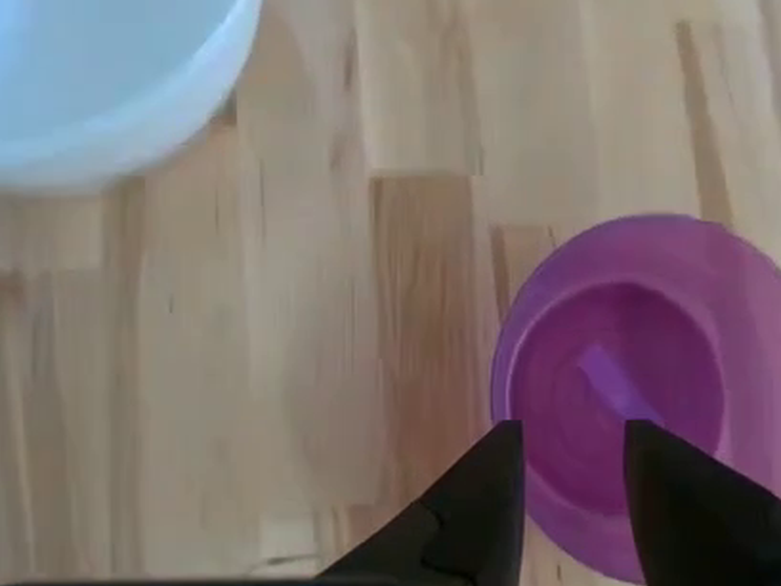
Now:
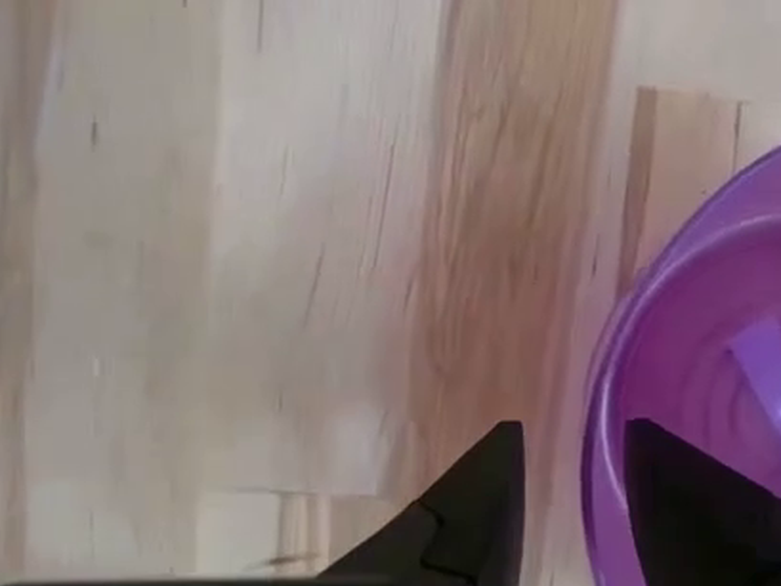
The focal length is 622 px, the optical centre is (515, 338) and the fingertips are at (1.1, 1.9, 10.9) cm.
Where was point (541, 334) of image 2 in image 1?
[461, 381]
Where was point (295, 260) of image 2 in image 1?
[301, 361]
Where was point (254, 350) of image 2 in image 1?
[284, 419]
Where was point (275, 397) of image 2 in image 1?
[301, 447]
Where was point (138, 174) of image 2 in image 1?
[200, 323]
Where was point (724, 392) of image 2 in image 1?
[579, 393]
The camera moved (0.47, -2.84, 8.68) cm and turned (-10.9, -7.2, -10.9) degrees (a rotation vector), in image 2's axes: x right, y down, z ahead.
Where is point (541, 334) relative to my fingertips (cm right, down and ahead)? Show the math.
In image 1: (461, 381)
Lens distortion: small
Corrected for the turn = (461, 381) rotated by (10.9, 7.2, 10.9) degrees = (543, 259)
Shift in y = 259 - 334 = -75 px
Pixels from centre = 259 - 338 = -79 px
Depth = (focal length · move down - pixels from centre · move ahead) / shift = (622 · (-2.84) - (-79) · 8.68) / (-75) = (-1766.48 - (-685.72)) / (-75) = -1080.76 / (-75) = 14.4 cm
Right of the camera = (x - centre x) · depth / focal length = (541 - 515) · 14.4 / 622 = 0.6 cm
Down from the camera = (y - centre y) · depth / focal length = (334 - 338) · 14.4 / 622 = -0.1 cm
From the fingertips = (right, down, depth) - fingertips = (0.6, -0.1, 14.4) - (1.1, 1.9, 10.9) = (-0.5, -2.0, 3.5) cm
Would closing now pinch that exact spot? no
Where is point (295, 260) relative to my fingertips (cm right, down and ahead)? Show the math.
In image 1: (301, 361)
Lens distortion: small
Corrected for the turn = (301, 361) rotated by (10.9, 7.2, 10.9) degrees = (393, 211)
Shift in x = 393 - 295 = 98 px
Pixels from centre = 393 - 515 = -122 px
Depth = (focal length · move right - pixels from centre · move ahead) / shift = (622 · 0.47 - (-122) · 8.68) / 98 = (292.34 - (-1058.96)) / 98 = 1351.3 / 98 = 13.8 cm
Right of the camera = (x - centre x) · depth / focal length = (295 - 515) · 13.8 / 622 = -4.9 cm
Down from the camera = (y - centre y) · depth / focal length = (260 - 338) · 13.8 / 622 = -1.7 cm
From the fingertips = (right, down, depth) - fingertips = (-4.9, -1.7, 13.8) - (1.1, 1.9, 10.9) = (-6.0, -3.6, 2.9) cm
Would closing now pinch that exact spot? no
